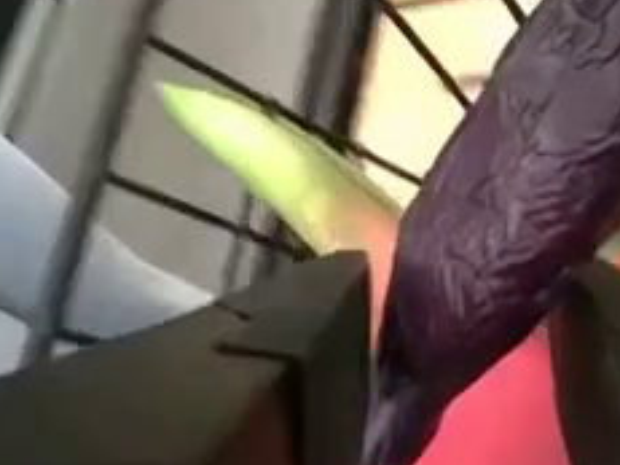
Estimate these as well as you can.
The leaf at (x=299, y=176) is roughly 1.5 cm across.
